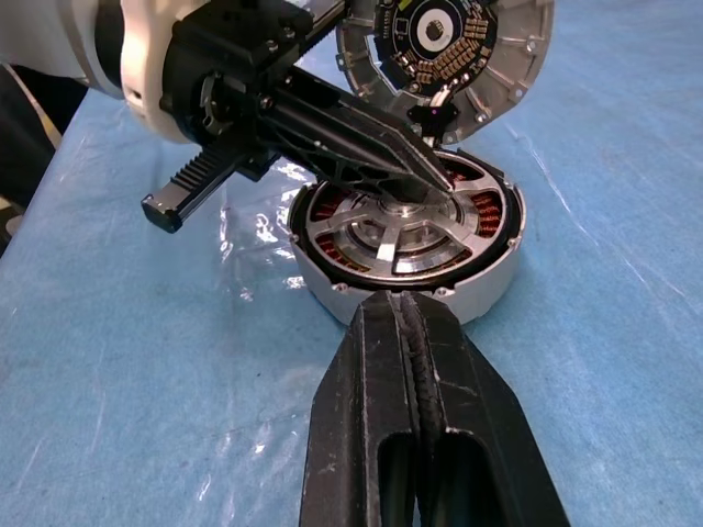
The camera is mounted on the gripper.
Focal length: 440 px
foreground pick, the motor housing at (410, 243) vs the spot at (393, 363) - The spot at (393, 363).
the lid at (445, 49) camera range - 18 cm.
measured depth of the spot at (695, 144) - 23 cm.
depth of the spot at (562, 249) - 19 cm.
